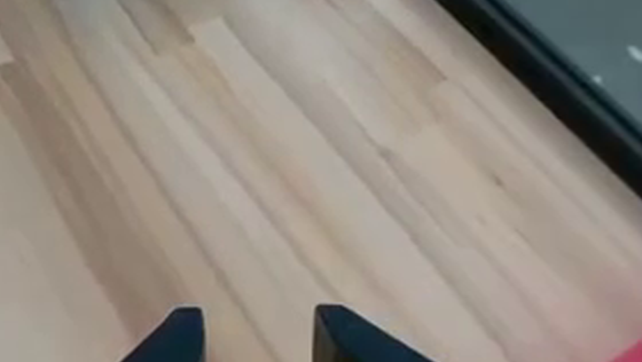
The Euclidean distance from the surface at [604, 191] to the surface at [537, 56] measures 8.7 cm.
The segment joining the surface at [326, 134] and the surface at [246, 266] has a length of 9.6 cm.
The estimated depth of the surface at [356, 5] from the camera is 47.0 cm.
